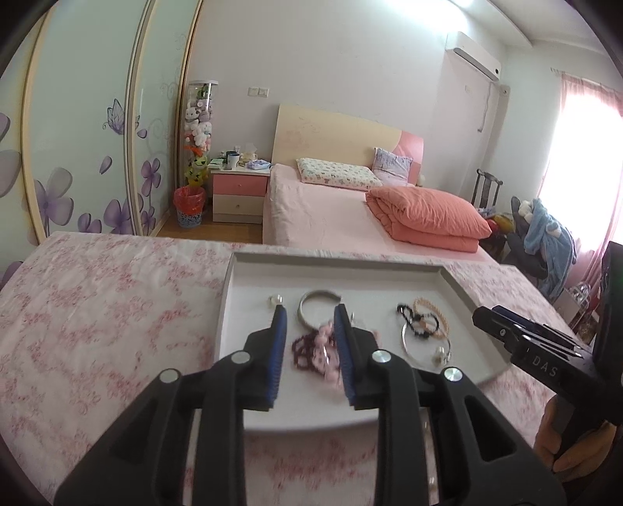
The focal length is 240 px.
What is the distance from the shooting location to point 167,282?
0.257 meters

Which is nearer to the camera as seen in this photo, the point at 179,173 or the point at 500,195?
the point at 179,173

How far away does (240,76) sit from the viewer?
1.536 m

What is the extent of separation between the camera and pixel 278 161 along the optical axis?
194.5 centimetres

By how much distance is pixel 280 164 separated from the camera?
6.432 ft

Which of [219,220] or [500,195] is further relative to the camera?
[500,195]

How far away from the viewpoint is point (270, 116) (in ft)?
5.884

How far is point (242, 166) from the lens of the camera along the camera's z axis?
1.761 metres

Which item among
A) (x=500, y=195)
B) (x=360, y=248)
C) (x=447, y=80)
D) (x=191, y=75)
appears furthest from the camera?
(x=500, y=195)

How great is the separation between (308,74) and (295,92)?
0.204 m

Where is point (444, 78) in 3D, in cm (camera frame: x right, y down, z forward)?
(142.2, -186.5, 172.6)

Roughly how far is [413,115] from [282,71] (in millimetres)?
1334

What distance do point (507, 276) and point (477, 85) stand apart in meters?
2.846

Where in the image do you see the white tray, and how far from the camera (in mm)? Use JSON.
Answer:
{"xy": [456, 289], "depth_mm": 315}

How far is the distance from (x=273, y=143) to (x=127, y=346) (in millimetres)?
2063

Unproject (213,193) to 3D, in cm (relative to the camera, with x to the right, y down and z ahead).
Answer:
(-76.4, -47.7, 173.6)

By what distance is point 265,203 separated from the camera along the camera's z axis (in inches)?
68.00

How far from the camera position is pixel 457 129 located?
2.080 metres

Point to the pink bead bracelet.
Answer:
(325, 348)
